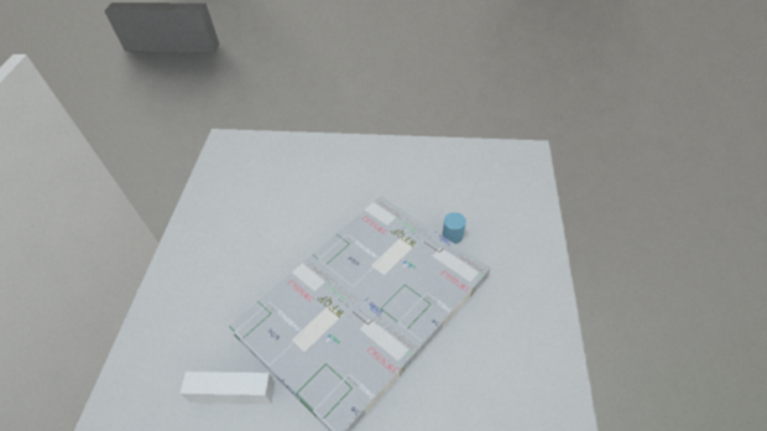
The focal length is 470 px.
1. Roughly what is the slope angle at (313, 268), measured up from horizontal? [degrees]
0
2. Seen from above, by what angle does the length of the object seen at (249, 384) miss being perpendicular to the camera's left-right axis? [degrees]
87
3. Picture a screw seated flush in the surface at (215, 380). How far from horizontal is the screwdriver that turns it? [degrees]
90
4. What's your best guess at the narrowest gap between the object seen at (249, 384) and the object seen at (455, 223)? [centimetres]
25.7
